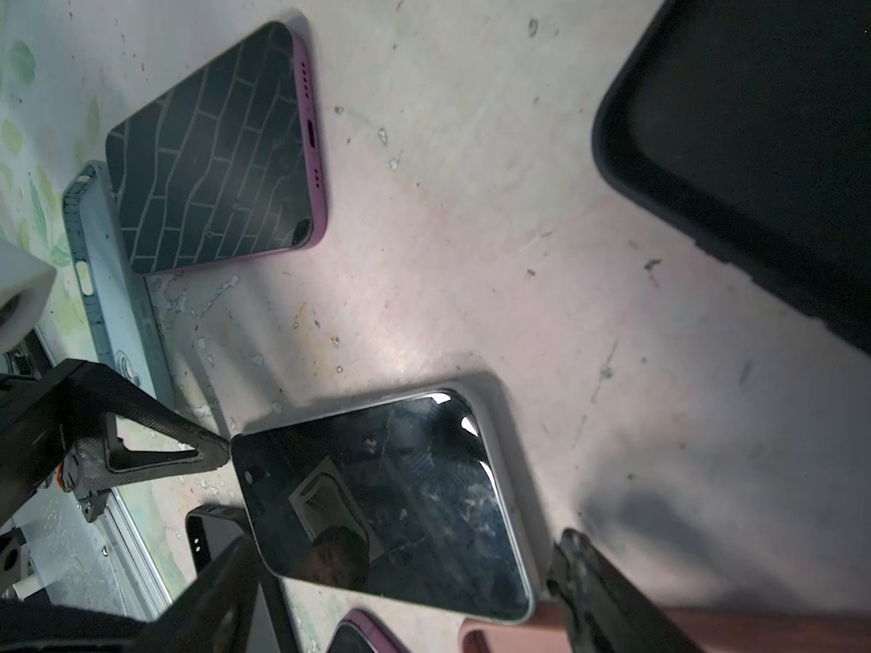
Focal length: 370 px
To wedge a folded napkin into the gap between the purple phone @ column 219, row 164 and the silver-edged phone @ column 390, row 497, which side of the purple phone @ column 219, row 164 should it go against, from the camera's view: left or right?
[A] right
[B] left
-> [A] right
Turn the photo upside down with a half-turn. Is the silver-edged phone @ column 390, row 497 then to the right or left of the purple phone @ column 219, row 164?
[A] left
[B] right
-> [A] left
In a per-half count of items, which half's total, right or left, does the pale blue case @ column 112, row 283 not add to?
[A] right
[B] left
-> [A] right
